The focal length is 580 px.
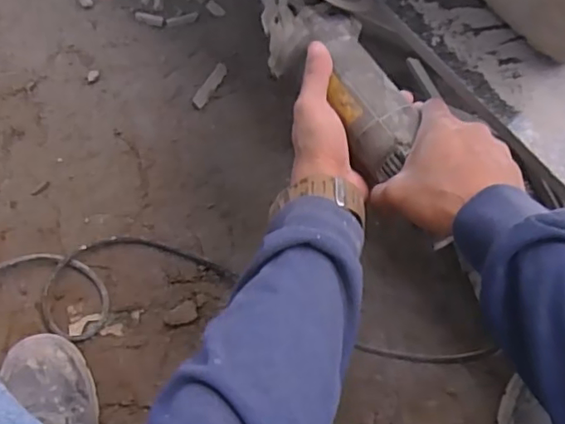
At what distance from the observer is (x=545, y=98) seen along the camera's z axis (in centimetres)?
47.9

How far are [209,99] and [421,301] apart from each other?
0.364 m

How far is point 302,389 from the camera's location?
1.027 ft

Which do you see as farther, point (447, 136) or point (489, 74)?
point (489, 74)

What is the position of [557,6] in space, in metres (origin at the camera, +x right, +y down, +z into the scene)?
(0.205, -0.154, 0.434)

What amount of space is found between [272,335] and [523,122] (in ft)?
0.935

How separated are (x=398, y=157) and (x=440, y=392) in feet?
1.141

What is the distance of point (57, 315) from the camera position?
2.155 feet

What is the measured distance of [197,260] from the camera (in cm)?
68.8

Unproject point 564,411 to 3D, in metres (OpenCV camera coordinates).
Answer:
(0.141, 0.099, 0.296)

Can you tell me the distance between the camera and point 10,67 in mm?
739

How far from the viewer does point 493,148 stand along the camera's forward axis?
0.403m

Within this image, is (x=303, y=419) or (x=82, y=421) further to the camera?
(x=82, y=421)

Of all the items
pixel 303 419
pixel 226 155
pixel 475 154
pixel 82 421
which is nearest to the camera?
pixel 303 419

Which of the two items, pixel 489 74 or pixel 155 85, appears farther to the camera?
pixel 155 85

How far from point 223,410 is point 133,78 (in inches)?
22.15

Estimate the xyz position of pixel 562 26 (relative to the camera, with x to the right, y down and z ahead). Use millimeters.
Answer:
(213, -142, 443)

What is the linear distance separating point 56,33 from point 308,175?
0.517 metres

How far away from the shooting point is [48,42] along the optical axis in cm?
75.4

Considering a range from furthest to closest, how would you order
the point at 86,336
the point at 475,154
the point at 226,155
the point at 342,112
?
1. the point at 226,155
2. the point at 86,336
3. the point at 342,112
4. the point at 475,154

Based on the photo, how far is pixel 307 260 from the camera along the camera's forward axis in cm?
35.8

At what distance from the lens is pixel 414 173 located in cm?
40.2

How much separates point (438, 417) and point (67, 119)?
1.867 feet
